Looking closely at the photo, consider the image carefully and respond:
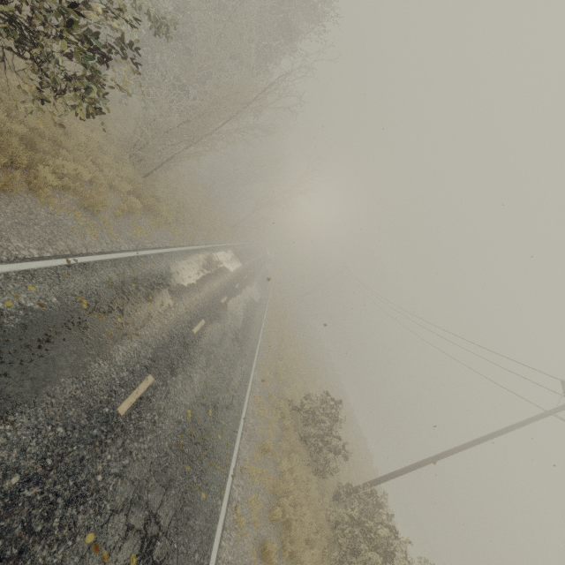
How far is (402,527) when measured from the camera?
26.7 m

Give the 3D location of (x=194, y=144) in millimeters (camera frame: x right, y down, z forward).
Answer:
(-4769, -7500, 15336)

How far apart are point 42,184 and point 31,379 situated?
594 centimetres

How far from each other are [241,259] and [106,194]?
18.2 meters

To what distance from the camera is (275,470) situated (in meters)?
10.8

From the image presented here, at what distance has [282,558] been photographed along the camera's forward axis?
8.14 metres

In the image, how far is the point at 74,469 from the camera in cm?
448

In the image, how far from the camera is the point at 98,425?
207 inches

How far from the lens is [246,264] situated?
101ft

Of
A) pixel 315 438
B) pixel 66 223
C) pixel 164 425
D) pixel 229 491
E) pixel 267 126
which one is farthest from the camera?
pixel 267 126

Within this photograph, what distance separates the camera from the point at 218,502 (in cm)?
696

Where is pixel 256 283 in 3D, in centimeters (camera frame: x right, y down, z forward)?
(-269, 14, 2917)

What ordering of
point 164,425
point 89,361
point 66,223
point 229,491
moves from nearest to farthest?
point 89,361 → point 164,425 → point 229,491 → point 66,223

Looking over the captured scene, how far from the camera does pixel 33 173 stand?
804 cm

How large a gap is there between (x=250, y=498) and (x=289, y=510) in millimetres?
1823

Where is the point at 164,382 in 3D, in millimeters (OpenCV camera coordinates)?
(-3165, 2691, 7586)

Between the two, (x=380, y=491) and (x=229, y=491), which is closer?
(x=229, y=491)

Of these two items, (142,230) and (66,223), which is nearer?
(66,223)

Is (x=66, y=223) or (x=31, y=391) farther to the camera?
(x=66, y=223)

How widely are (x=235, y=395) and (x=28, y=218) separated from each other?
8.44 meters

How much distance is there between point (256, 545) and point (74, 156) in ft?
45.8

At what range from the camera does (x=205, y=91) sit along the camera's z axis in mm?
20422

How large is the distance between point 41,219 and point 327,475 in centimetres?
1671
